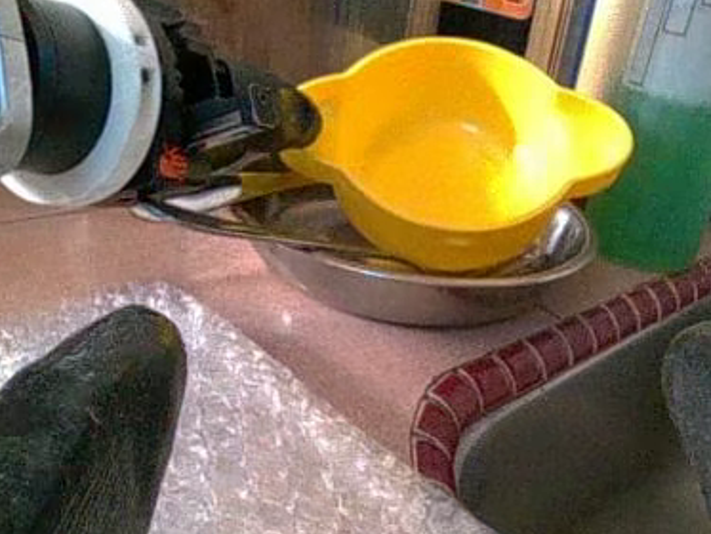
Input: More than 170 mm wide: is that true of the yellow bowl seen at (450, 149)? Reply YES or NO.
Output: NO
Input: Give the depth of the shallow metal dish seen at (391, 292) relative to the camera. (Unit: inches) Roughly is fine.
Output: 11 in
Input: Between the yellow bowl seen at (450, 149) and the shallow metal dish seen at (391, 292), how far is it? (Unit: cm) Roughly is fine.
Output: 10 cm
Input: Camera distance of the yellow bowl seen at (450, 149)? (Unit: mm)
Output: 349 mm
